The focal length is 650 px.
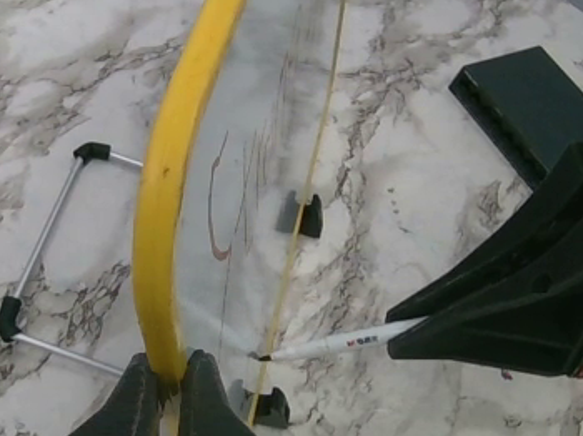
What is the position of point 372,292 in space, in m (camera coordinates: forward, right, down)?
(0.448, 0.053, 0.051)

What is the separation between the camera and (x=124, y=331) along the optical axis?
14.48 inches

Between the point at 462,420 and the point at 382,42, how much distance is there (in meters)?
0.34

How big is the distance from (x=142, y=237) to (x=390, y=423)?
13.13 inches

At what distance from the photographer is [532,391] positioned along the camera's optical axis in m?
0.45

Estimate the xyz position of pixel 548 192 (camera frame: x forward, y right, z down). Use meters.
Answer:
(0.291, 0.107, -0.010)

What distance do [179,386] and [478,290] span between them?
20.4 cm

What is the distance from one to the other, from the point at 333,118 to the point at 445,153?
3.75 inches

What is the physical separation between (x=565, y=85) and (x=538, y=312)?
0.37m

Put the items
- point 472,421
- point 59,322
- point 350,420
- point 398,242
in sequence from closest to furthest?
point 59,322
point 350,420
point 472,421
point 398,242

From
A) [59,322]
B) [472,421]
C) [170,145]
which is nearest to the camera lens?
[170,145]

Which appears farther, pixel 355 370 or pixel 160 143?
pixel 355 370

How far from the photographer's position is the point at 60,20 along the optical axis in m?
0.50

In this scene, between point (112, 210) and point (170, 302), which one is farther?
point (112, 210)

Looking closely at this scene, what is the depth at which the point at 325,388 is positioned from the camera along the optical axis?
15.57 inches

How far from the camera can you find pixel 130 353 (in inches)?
14.22

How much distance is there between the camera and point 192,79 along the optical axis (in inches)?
4.13

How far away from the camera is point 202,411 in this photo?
103mm

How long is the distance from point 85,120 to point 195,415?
38.4 cm

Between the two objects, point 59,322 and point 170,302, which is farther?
point 59,322

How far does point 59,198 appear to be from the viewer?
0.40 m

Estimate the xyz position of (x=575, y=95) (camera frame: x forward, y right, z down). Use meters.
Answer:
(0.605, 0.240, -0.102)

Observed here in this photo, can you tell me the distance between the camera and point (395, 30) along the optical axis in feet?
2.04
